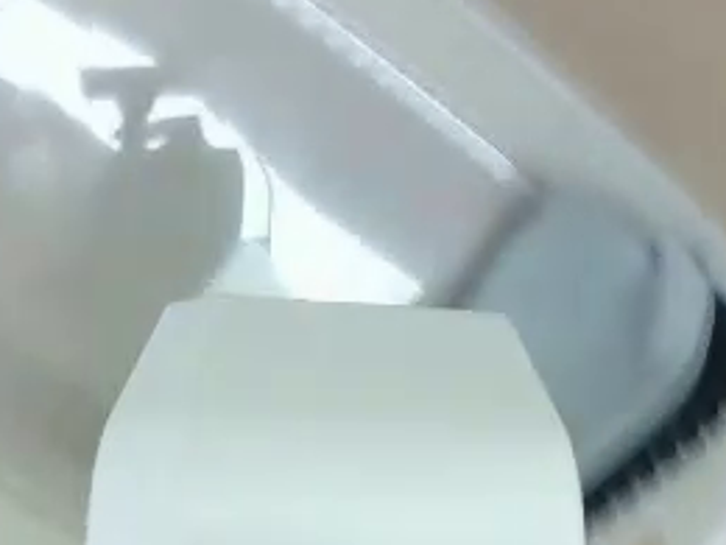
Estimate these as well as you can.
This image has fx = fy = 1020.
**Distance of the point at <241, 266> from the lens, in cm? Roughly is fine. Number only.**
31

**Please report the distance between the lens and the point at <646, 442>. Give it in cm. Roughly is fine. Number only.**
26

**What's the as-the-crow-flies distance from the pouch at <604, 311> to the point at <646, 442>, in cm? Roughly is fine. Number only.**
5

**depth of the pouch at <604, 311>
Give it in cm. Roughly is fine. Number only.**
31

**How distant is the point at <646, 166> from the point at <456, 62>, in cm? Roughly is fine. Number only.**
7

